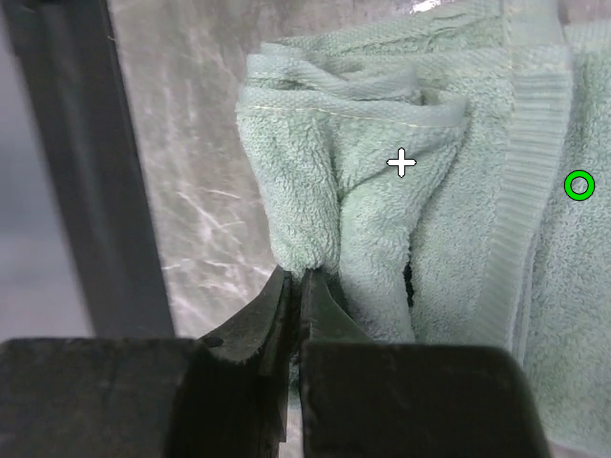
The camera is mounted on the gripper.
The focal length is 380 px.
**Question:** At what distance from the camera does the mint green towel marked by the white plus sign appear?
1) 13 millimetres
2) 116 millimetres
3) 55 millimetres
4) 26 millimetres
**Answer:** 2

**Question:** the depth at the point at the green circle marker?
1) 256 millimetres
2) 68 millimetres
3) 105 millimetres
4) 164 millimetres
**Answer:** 3

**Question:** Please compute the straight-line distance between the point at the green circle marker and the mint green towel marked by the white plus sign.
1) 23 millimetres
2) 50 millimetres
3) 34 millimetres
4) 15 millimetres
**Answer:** 2

